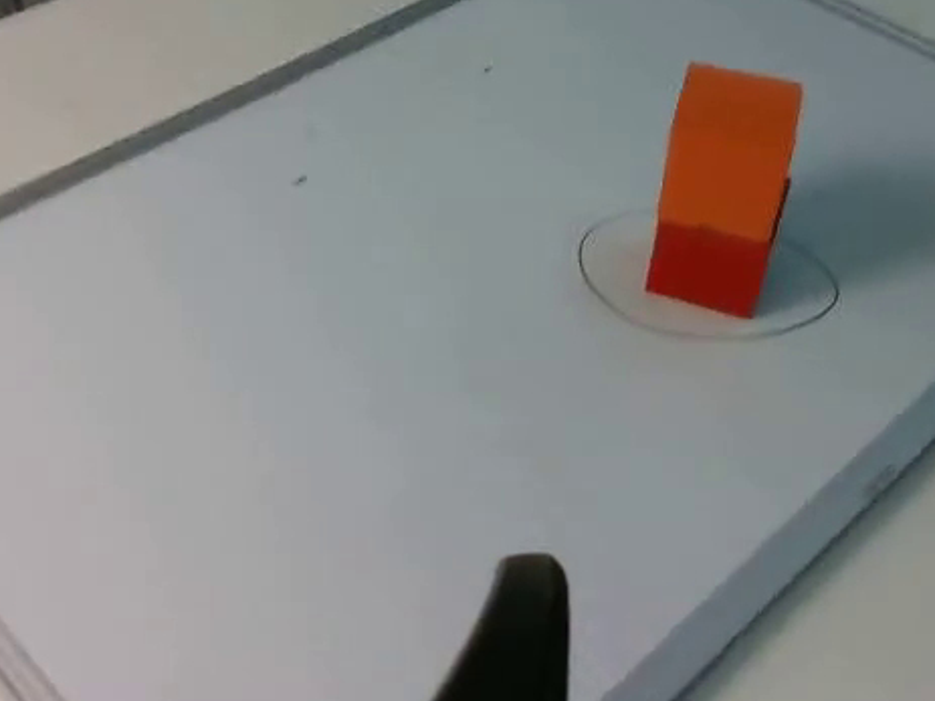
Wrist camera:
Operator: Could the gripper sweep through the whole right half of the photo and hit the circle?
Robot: yes
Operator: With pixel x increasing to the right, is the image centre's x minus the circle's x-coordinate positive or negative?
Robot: negative
